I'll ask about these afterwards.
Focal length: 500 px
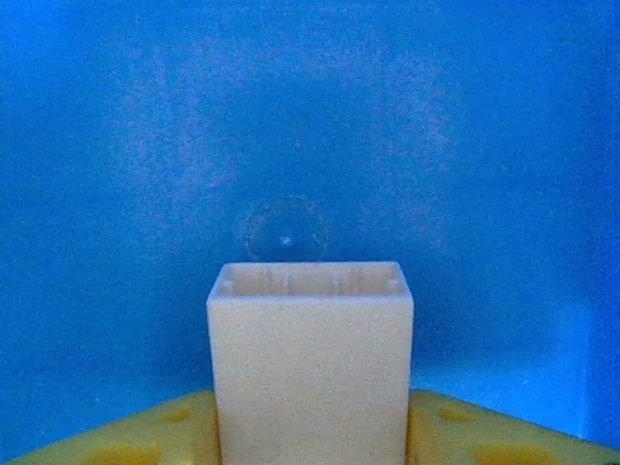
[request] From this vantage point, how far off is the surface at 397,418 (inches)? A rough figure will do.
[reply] About 3 inches.
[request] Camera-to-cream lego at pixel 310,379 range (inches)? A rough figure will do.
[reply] The camera is 3 inches from the cream lego at pixel 310,379.
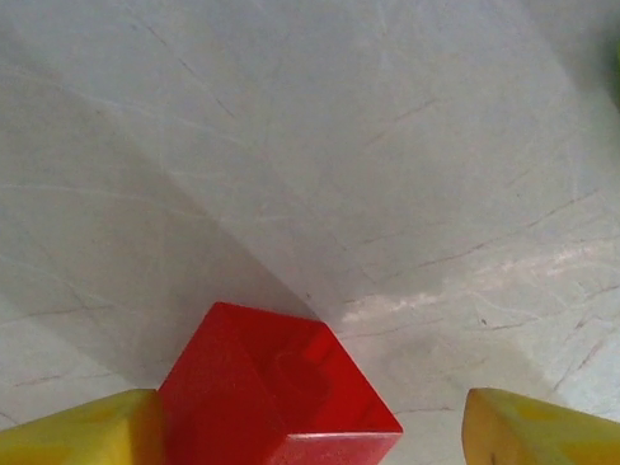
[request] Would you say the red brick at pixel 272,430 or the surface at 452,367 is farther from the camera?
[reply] The surface at 452,367, it's more distant.
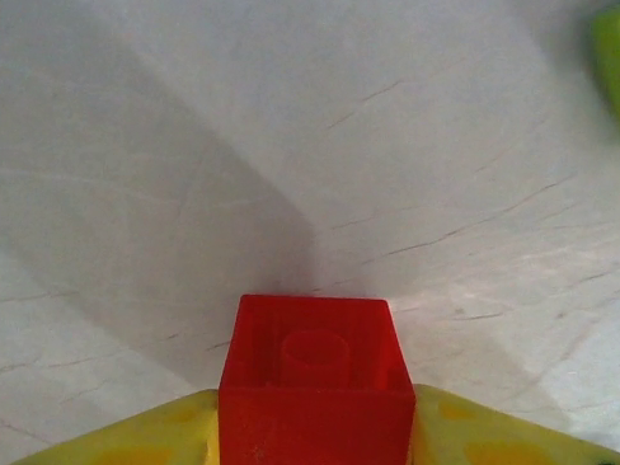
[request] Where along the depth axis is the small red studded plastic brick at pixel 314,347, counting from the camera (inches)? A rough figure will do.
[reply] Somewhere near 4 inches.
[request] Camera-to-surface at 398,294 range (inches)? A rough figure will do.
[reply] 4 inches from the camera.
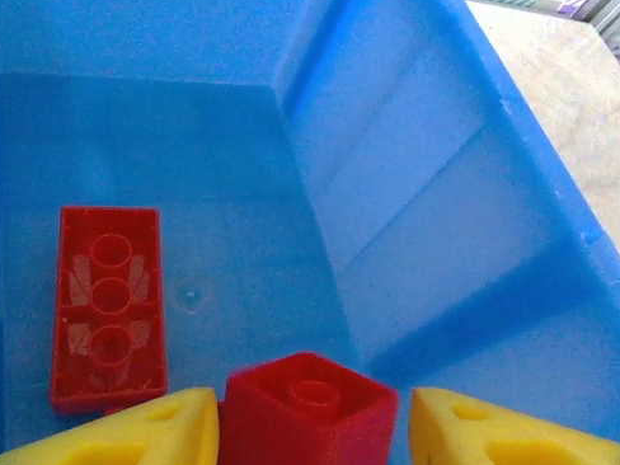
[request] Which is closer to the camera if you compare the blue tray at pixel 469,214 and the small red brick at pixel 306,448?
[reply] The small red brick is closest.
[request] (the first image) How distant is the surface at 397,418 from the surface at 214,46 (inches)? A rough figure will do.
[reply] 3 inches or so.
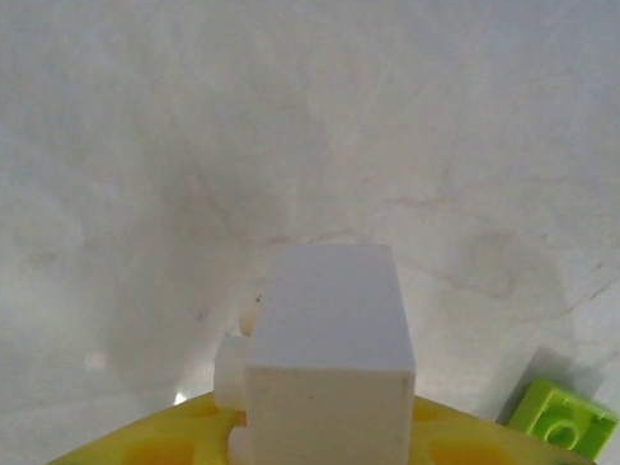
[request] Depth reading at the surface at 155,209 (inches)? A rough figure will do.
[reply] Depth: 6 inches.
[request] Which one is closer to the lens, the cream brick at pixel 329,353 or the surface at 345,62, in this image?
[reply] The cream brick at pixel 329,353 is in front.
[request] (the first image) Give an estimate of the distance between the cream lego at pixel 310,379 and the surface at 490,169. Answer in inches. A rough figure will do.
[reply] That's roughly 2 inches.
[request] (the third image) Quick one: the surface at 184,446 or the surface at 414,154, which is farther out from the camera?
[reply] the surface at 414,154
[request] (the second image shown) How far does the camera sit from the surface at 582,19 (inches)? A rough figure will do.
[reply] Around 4 inches.
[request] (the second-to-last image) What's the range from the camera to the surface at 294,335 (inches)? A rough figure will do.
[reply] Roughly 8 inches.
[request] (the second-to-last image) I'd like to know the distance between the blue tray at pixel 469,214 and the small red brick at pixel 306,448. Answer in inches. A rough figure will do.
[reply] ~4 inches
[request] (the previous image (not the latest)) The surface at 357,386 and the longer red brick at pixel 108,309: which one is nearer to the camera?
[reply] The surface at 357,386 is closest.
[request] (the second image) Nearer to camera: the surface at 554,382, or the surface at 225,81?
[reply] The surface at 225,81 is nearer.
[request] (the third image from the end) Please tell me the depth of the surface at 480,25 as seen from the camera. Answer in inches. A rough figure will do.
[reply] It's roughly 4 inches from the lens.
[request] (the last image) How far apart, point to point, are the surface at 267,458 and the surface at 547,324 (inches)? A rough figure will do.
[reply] Roughly 6 inches in a straight line.
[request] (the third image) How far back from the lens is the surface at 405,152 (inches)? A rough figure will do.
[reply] Its depth is about 4 inches.
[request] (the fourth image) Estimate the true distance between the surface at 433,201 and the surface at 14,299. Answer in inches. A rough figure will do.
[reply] About 6 inches, straight-line.
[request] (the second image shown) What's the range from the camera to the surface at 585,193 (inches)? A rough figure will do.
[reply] 4 inches, roughly.
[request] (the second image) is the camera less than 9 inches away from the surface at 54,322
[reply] Yes
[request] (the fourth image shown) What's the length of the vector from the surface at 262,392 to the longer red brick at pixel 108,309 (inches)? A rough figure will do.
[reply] About 4 inches apart.
